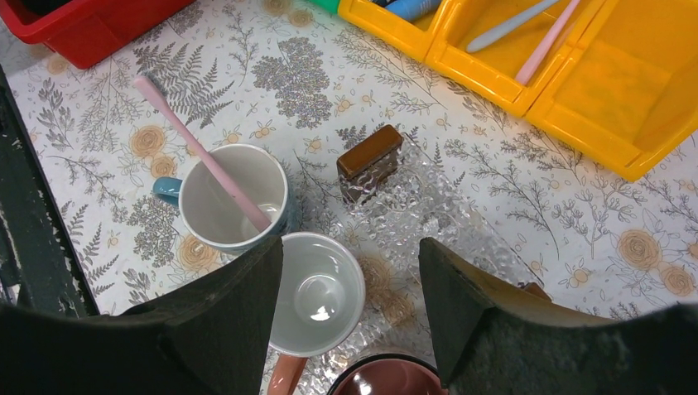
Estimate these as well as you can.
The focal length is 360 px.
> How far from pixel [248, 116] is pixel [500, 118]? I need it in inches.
11.2 inches
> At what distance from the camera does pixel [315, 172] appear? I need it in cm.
38.7 centimeters
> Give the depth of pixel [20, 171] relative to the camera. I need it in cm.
40.3 centimeters
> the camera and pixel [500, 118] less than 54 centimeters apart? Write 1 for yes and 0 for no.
1
